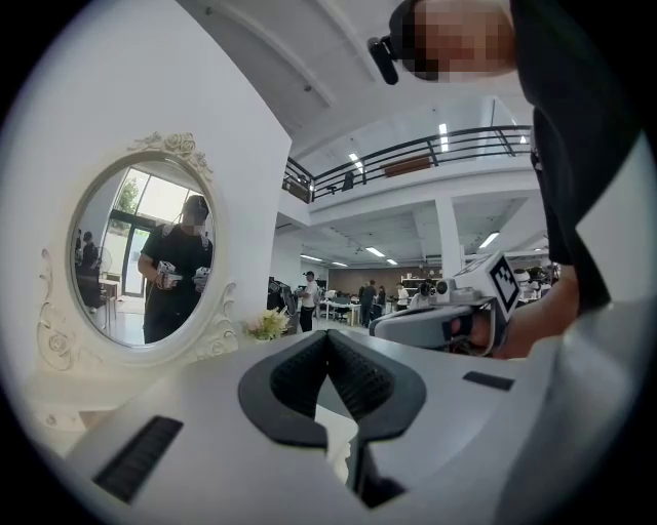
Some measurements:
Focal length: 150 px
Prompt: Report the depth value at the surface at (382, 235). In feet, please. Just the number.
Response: 11.9

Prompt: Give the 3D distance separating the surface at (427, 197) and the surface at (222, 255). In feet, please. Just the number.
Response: 7.8

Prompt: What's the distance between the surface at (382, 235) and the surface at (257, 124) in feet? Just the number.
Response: 11.5

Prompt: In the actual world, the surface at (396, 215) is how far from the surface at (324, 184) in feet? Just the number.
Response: 5.6

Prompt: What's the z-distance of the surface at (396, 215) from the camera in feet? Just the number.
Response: 8.7

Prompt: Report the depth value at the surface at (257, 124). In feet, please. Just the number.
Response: 1.9

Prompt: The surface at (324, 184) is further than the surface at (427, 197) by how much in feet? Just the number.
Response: 4.7

